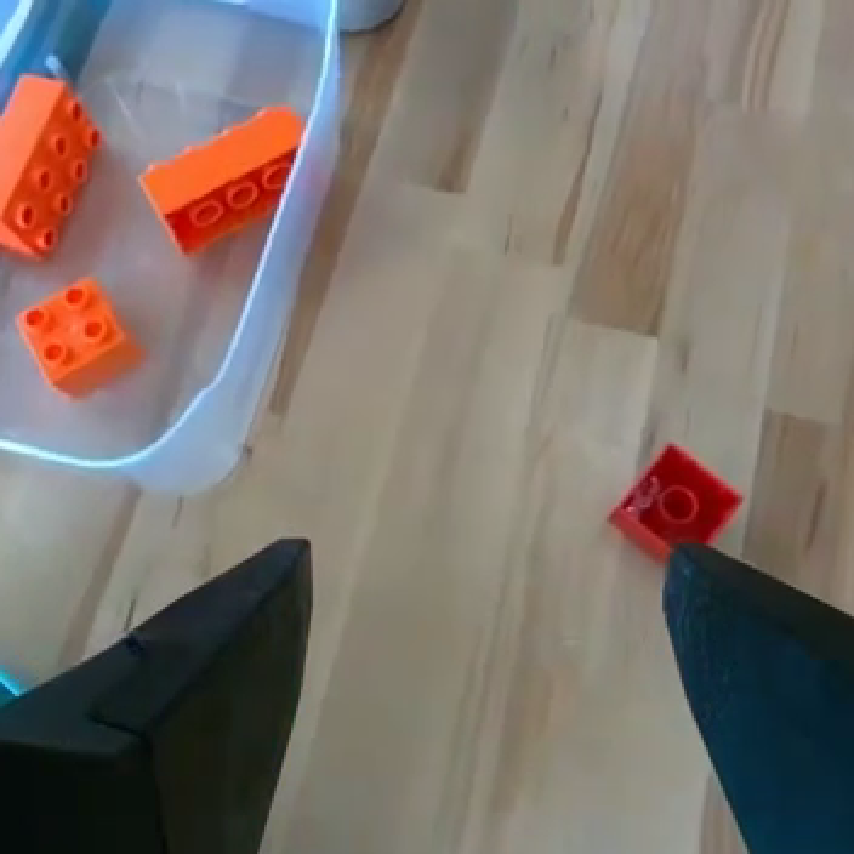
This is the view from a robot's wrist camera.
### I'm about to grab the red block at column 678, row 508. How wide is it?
The real width of the red block at column 678, row 508 is roughly 3.2 centimetres.

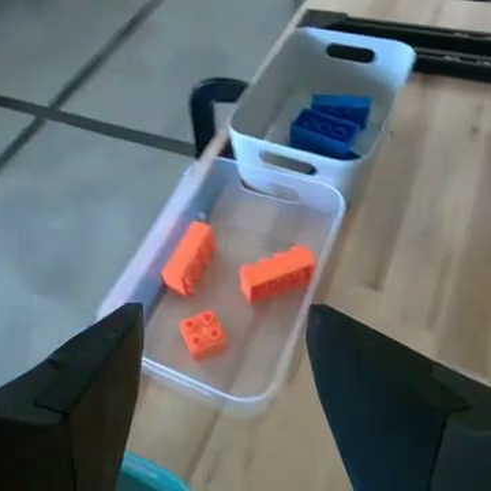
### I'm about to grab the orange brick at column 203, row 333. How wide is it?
The real width of the orange brick at column 203, row 333 is roughly 3.1 centimetres.

